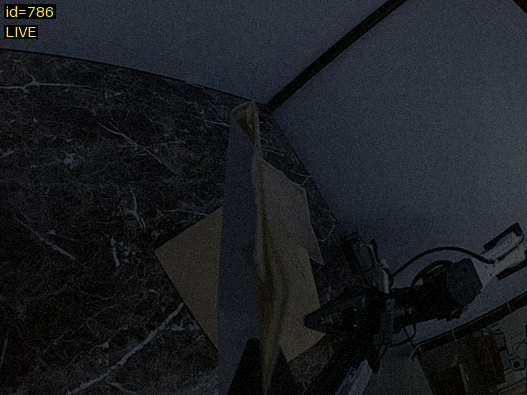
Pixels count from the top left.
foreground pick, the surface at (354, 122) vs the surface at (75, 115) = surface at (75, 115)
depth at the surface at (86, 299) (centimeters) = 26
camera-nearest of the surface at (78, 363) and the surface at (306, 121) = surface at (78, 363)
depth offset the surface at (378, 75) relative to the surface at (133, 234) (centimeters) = 45
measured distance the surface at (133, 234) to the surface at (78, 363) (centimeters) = 18
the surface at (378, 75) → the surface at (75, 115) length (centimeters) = 84
